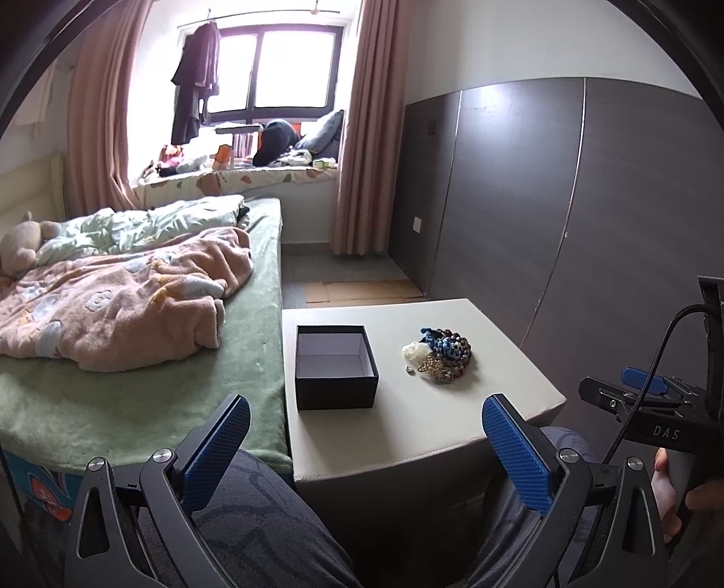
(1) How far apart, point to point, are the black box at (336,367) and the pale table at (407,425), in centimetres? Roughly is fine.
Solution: 14 centimetres
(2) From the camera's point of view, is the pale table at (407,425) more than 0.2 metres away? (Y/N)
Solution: Y
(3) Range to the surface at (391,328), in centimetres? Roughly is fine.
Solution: 53 centimetres
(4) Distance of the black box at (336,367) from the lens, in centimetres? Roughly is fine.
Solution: 42 centimetres
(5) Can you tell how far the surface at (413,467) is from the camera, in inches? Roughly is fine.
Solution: 12 inches
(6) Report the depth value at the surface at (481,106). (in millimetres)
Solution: 882 millimetres
